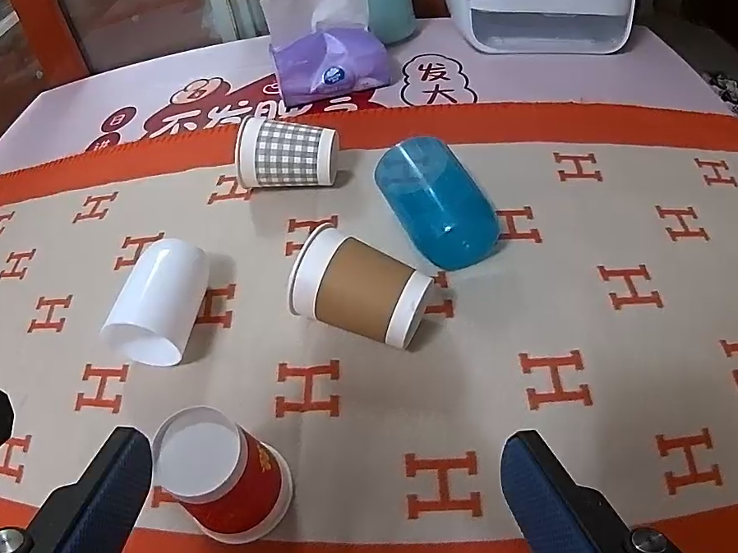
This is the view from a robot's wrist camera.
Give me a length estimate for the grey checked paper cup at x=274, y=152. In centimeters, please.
9.4cm
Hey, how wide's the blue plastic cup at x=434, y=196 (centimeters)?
6.8cm
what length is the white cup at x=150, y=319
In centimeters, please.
10.6cm
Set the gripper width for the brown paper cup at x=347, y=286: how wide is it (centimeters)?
5.9cm
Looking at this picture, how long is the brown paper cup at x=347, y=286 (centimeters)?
9.1cm
